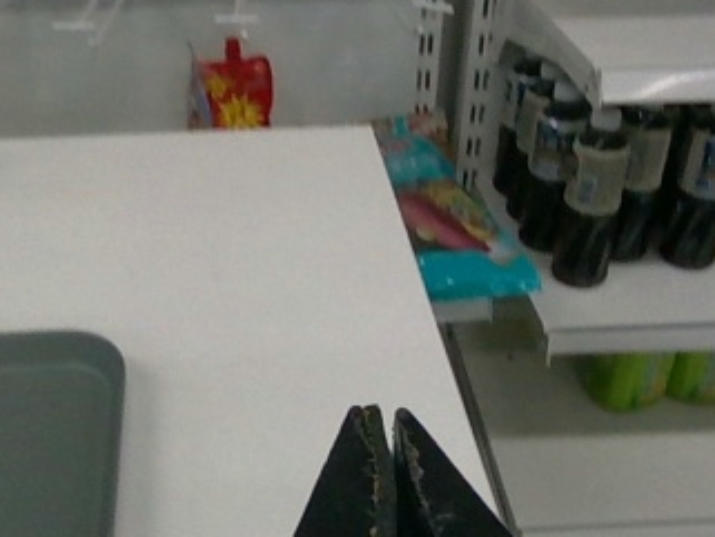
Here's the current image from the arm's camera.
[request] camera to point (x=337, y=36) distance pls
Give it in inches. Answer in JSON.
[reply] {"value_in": 43.1}
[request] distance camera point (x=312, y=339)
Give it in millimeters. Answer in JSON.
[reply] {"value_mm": 464}
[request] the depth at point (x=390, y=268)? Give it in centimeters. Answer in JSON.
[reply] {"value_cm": 52.5}
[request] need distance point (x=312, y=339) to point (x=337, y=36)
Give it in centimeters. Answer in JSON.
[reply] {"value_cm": 70.8}
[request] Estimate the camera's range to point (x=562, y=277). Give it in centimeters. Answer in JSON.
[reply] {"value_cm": 101.8}
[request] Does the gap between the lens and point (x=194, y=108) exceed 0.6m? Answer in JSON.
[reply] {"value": true}
